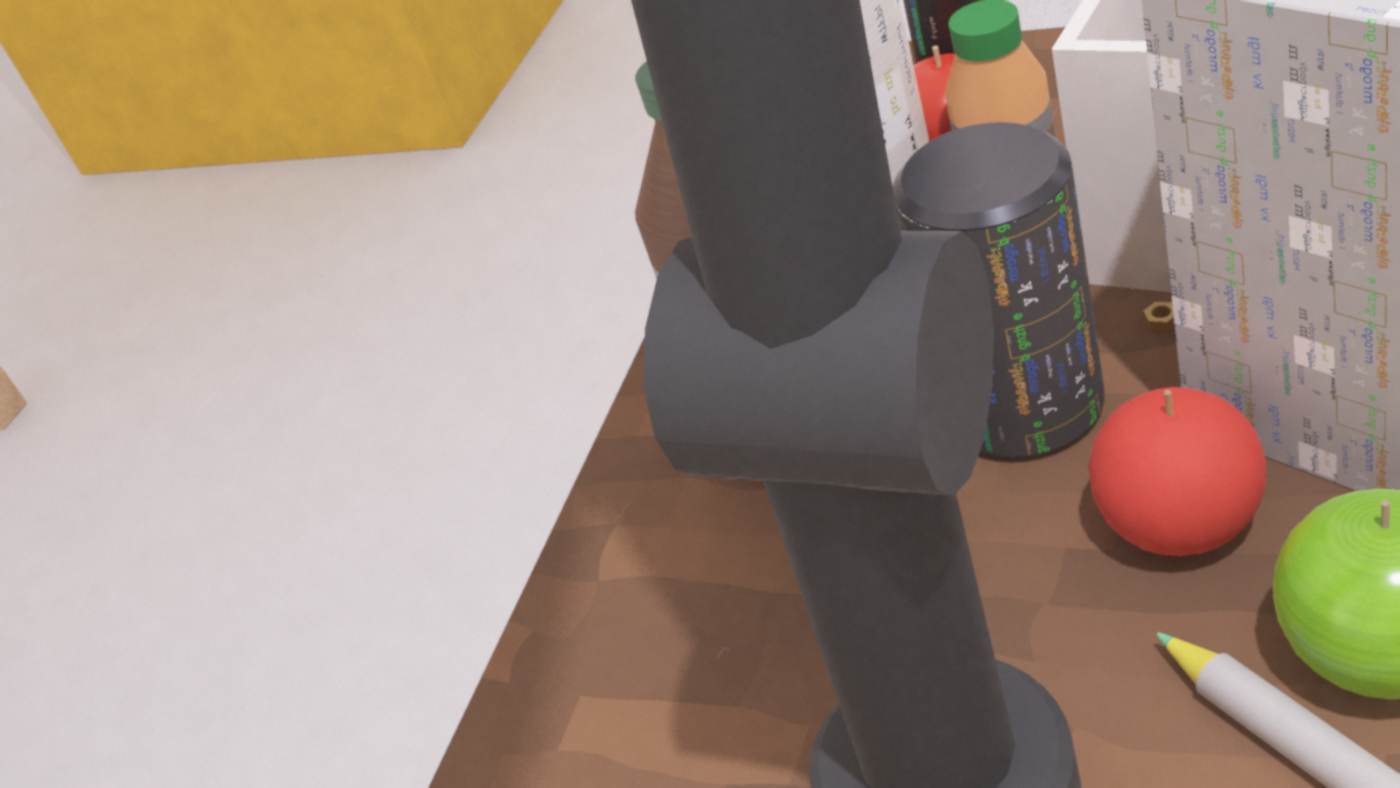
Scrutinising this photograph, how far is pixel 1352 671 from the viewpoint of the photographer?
0.486 meters

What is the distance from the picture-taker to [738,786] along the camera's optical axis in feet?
1.814

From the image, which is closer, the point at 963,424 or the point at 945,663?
the point at 963,424

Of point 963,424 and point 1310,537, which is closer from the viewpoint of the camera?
point 963,424

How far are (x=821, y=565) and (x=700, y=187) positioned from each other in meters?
0.116

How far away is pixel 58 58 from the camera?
2.440 meters

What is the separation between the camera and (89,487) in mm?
1930

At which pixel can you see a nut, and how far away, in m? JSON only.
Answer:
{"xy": [1160, 317], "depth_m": 0.676}

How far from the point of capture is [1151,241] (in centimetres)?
67.4

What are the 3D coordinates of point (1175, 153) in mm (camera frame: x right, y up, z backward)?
(162, 82, -538)

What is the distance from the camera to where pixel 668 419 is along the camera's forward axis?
15.26 inches

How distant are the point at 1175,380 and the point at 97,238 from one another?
2.117 metres

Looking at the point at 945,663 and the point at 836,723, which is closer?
the point at 945,663

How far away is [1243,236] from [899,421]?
0.771 ft

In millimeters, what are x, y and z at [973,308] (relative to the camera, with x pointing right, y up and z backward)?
(68, 21, -393)

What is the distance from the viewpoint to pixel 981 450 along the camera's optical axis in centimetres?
63.7

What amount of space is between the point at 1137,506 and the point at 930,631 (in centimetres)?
15.1

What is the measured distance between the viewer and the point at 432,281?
207.3 cm
